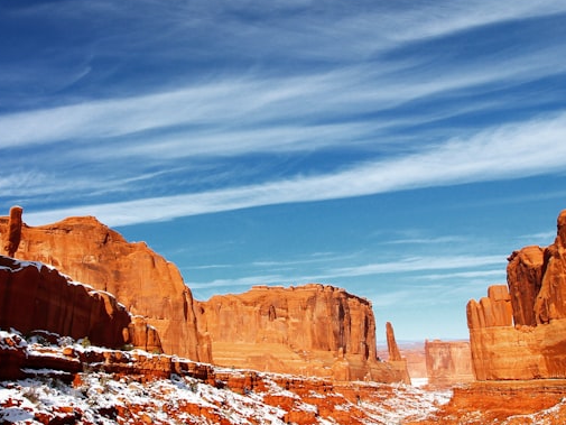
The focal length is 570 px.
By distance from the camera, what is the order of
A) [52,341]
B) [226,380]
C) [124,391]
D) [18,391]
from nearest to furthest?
[18,391] < [124,391] < [52,341] < [226,380]

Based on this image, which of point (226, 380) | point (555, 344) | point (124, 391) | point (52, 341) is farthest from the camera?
point (555, 344)

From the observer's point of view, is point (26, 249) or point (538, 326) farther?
point (26, 249)

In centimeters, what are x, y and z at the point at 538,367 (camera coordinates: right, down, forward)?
(2314, 1408, 5490)

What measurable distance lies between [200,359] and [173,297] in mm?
8954

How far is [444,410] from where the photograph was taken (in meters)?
62.1

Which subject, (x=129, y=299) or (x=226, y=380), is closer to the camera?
(x=226, y=380)

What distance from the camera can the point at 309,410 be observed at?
38.6 metres

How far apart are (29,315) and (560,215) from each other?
1982 inches

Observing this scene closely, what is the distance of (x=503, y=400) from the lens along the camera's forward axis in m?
53.5

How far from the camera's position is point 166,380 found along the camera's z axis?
91.2ft

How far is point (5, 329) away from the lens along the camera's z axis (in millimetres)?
25156

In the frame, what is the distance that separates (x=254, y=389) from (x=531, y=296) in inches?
1510

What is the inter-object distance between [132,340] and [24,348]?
24887mm

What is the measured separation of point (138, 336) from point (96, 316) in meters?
9.17

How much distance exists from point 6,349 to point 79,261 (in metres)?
63.7

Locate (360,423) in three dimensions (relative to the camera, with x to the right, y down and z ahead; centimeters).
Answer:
(562, 1575, 4400)

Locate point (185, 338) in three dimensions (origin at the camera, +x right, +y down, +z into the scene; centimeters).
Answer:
(-1311, 1650, 7522)

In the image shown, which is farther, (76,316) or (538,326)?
(538,326)

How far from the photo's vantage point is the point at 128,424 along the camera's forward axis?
1863 centimetres

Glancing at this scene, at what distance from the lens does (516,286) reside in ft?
229

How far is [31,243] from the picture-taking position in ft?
248

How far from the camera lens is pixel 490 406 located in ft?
178
